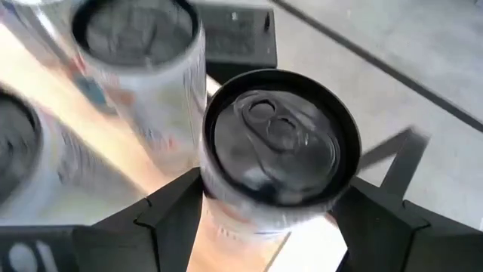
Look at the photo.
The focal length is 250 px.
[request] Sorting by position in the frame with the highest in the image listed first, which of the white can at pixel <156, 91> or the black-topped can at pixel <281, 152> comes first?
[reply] the white can
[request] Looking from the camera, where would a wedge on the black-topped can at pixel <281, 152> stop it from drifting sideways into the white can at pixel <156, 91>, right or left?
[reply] left
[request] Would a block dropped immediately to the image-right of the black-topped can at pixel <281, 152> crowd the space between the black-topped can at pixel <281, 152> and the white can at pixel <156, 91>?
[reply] no
